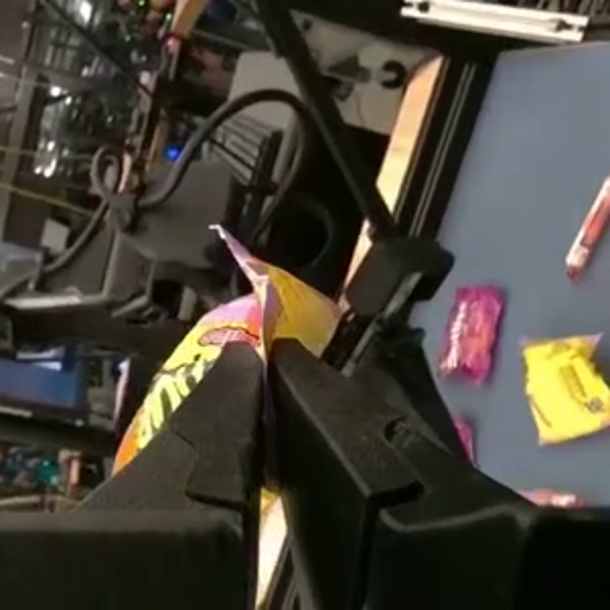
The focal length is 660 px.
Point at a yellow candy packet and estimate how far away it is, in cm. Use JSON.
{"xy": [574, 406], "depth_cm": 40.8}
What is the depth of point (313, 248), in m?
0.975
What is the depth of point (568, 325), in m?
0.449
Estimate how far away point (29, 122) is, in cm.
467.3
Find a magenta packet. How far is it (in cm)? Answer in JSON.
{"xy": [481, 298], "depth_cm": 54.2}
